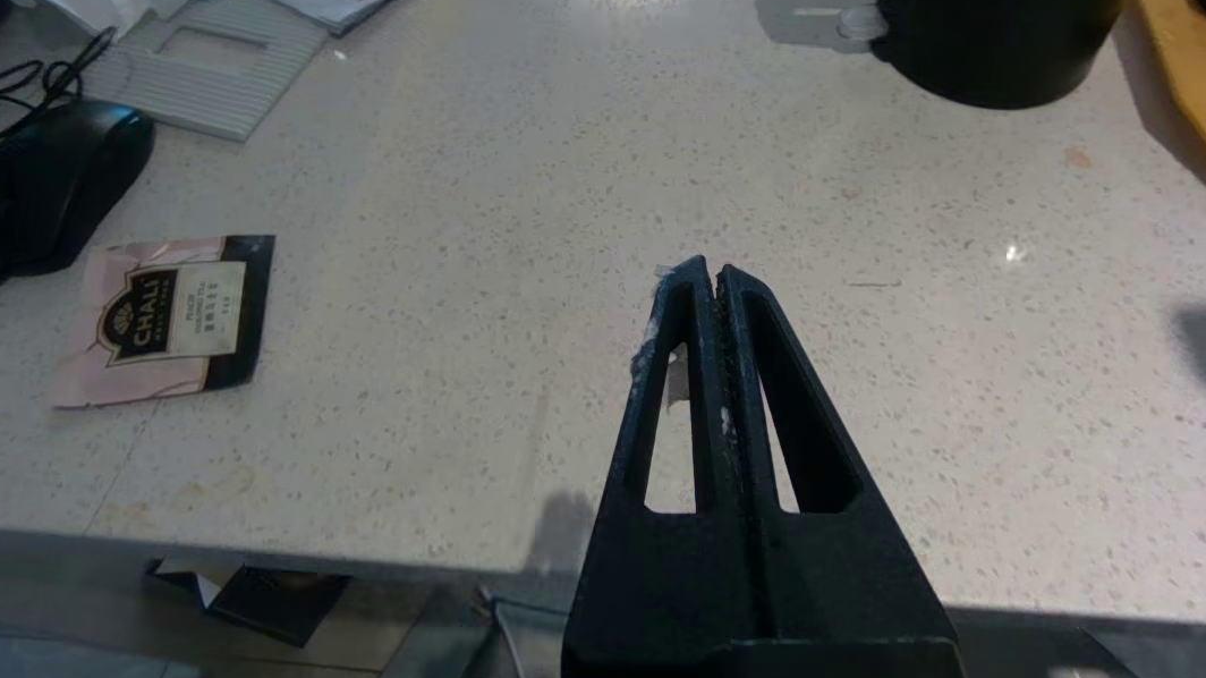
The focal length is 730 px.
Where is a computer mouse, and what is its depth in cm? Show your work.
Pixel: (57, 175)
Opposite edges: (2, 142), (102, 217)
Apparent size = √((102 - 2)² + (217 - 142)²) = 125 px
True size ≈ 6.4 cm
Distance = focal length × true size / apparent size = 730 × 6.4 / 125 = 37.4 cm
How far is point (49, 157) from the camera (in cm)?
38.7
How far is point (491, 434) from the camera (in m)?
0.324
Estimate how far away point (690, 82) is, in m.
0.442
